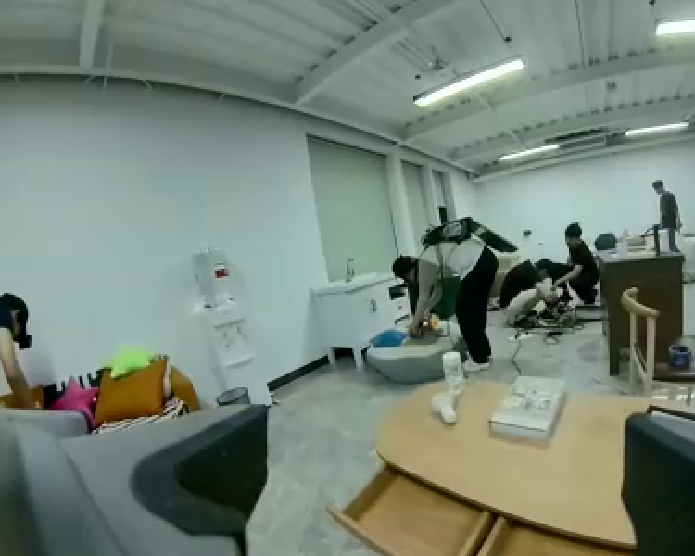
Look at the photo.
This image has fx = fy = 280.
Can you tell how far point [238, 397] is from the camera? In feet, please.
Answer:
Looks like 6.2 ft.
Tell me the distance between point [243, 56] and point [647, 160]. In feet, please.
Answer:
About 19.8 ft, straight-line.
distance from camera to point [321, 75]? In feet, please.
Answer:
Estimated at 7.6 ft.
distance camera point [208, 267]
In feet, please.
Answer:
It's 6.8 ft away.
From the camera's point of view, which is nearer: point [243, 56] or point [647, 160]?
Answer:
I'd say point [243, 56].
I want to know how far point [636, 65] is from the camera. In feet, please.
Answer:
It's 5.0 ft away.
